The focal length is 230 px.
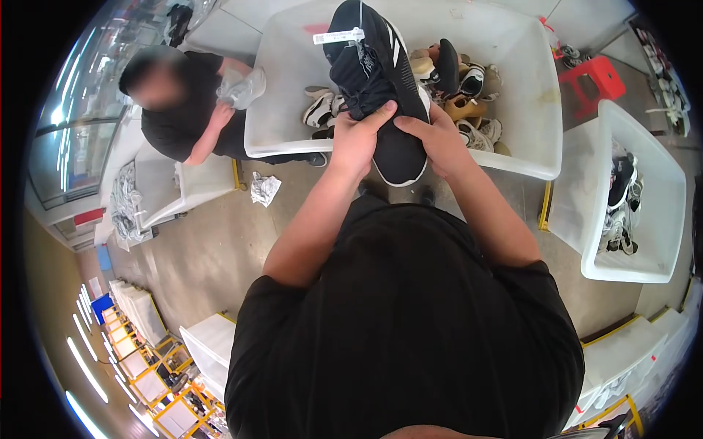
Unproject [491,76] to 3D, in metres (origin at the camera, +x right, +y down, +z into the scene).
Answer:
(0.695, -0.849, 0.915)

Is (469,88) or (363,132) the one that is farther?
(469,88)

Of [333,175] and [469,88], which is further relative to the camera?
[469,88]

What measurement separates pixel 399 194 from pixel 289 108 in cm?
90.4

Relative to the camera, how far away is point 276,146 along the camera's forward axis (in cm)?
83.0

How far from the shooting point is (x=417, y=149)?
31.3 cm

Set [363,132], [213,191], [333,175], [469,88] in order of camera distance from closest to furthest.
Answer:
1. [363,132]
2. [333,175]
3. [469,88]
4. [213,191]

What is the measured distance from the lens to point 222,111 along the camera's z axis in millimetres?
687

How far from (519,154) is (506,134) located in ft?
0.583

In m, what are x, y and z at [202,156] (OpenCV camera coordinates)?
(-0.835, -0.354, 0.861)

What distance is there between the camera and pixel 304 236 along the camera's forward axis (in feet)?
1.073

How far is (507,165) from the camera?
2.148ft

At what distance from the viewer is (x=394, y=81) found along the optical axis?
0.243 m

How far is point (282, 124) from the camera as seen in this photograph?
1073mm

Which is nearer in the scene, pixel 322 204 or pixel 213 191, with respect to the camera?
pixel 322 204

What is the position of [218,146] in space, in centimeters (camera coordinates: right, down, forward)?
(-91.8, -49.0, 108.6)

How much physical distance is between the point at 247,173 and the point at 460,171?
6.732ft

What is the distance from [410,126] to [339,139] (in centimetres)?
10.3

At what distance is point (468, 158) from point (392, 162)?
114 mm

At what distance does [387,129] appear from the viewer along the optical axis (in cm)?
29.9

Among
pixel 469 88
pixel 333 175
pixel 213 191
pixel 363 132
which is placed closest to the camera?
pixel 363 132

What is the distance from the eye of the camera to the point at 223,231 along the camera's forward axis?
2231 millimetres

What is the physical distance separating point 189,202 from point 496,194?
5.833 feet
